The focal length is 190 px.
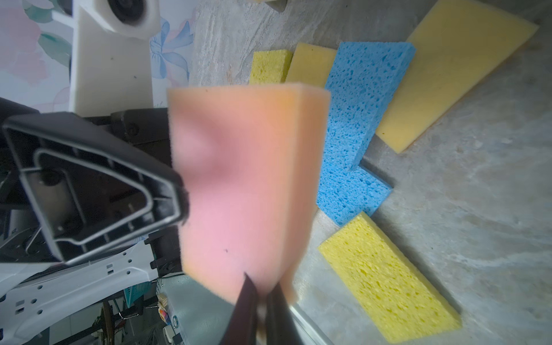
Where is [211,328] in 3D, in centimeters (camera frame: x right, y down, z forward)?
(-13.5, 39.9, 52.8)

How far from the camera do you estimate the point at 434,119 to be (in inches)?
6.95

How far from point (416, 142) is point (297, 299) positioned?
27.9 cm

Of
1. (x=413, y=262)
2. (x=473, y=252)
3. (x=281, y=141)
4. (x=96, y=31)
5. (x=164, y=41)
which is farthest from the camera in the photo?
(x=164, y=41)

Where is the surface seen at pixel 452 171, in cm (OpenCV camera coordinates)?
(18.3, -0.1, 18.5)

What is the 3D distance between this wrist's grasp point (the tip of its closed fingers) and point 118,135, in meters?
0.114

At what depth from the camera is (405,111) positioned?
0.625ft

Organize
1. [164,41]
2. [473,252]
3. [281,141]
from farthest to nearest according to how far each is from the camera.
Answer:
1. [164,41]
2. [473,252]
3. [281,141]

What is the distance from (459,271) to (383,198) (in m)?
0.088

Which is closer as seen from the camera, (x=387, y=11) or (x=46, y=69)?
(x=387, y=11)

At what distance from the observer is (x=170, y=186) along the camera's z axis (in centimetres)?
6.5

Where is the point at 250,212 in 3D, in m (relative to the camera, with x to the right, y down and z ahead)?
(-0.004, 0.014, 0.075)

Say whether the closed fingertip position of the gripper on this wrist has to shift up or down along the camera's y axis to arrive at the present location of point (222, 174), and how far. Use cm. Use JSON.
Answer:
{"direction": "up", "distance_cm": 5.0}

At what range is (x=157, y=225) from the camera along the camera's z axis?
7.3 cm

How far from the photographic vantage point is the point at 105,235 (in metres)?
0.084

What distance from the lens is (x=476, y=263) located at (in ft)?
0.583

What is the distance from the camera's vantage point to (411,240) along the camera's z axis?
21.1 cm

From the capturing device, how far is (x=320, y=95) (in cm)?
6.9

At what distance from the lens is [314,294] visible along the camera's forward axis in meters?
0.301

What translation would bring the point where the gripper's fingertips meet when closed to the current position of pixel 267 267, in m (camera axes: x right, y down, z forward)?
(0.003, -0.016, -0.018)

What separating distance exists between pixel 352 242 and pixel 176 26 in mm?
642

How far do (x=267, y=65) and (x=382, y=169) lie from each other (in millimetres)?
229

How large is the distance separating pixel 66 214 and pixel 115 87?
0.250 ft

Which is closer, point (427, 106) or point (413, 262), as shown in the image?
point (427, 106)

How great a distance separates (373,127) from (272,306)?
7.64 inches

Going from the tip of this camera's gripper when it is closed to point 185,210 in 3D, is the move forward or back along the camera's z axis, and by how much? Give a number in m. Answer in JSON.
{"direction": "back", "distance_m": 0.025}

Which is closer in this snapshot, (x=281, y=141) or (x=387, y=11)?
(x=281, y=141)
